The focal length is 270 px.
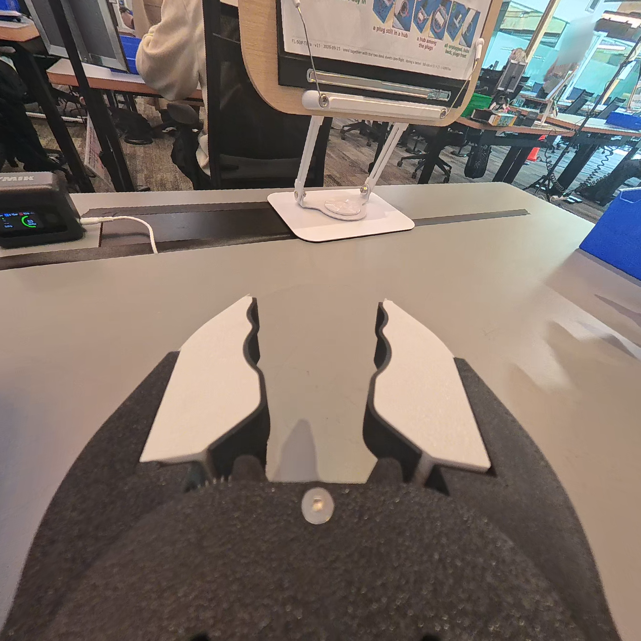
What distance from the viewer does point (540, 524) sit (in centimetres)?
5.1

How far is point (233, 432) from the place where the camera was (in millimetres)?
65

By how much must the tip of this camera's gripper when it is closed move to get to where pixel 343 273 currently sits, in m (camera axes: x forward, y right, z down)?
(0.199, 0.029, -0.050)

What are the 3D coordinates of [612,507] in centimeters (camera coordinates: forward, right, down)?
(19.1, 20.7, 13.3)

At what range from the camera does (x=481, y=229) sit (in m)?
0.506

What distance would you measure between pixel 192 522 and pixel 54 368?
23.8cm

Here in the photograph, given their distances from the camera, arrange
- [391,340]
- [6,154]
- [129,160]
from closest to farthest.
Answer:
1. [391,340]
2. [6,154]
3. [129,160]

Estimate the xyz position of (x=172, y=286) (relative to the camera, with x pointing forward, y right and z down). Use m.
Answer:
(0.282, -0.155, -0.036)

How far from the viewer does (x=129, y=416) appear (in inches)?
2.70

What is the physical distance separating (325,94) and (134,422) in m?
0.350

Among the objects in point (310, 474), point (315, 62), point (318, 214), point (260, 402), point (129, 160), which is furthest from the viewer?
point (129, 160)

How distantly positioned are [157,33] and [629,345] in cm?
134.3

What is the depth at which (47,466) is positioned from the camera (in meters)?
0.161

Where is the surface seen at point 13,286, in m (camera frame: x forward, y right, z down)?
(0.252, -0.287, -0.032)

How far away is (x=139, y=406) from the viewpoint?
0.071m

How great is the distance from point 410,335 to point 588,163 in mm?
5593

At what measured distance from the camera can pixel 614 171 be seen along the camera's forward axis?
10.478 feet

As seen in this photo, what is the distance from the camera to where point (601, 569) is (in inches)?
6.48

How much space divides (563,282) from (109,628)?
555mm

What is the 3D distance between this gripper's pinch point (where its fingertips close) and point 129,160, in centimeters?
310.2

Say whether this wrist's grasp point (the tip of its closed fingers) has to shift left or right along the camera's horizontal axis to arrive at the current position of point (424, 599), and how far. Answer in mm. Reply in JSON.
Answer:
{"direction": "right", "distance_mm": 16}

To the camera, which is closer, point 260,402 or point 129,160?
point 260,402

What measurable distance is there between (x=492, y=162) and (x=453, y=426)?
5313mm

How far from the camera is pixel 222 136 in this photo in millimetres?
939

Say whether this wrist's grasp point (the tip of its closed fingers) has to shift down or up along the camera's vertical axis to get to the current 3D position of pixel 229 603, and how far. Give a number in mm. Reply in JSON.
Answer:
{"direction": "down", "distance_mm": 50}

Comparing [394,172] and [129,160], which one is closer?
[129,160]

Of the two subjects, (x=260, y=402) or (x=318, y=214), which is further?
(x=318, y=214)
